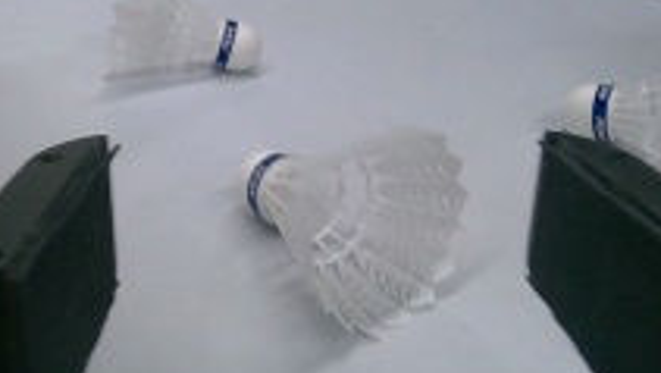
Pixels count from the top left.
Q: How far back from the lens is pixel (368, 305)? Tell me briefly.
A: Looking through the camera, pixel (368, 305) is about 8.6 inches away.
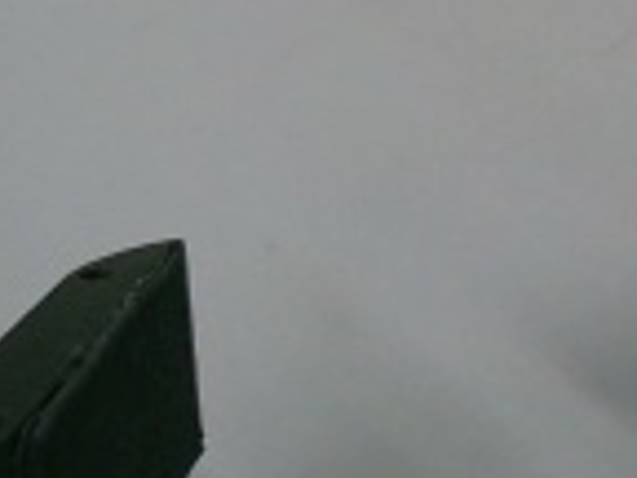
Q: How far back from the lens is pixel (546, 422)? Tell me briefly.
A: Looking through the camera, pixel (546, 422) is about 4.7 inches away.
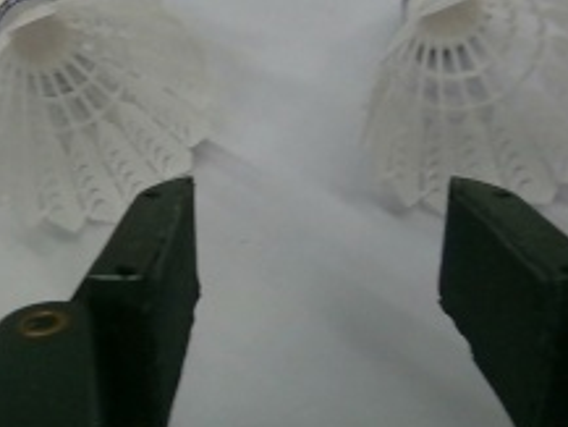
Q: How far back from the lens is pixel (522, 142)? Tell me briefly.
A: Looking through the camera, pixel (522, 142) is about 6.3 inches away.
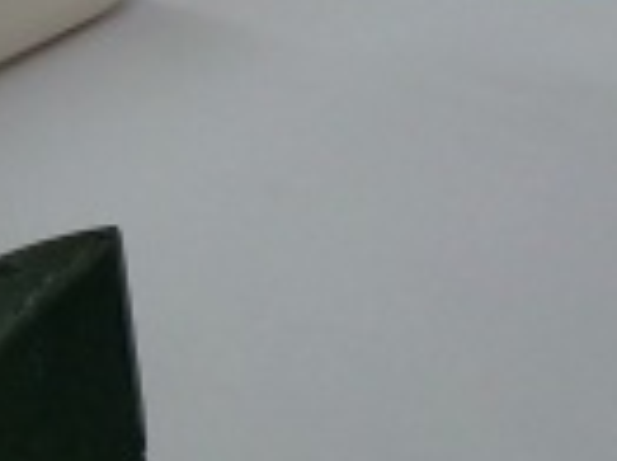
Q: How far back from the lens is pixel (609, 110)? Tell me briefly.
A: Looking through the camera, pixel (609, 110) is about 13.6 inches away.
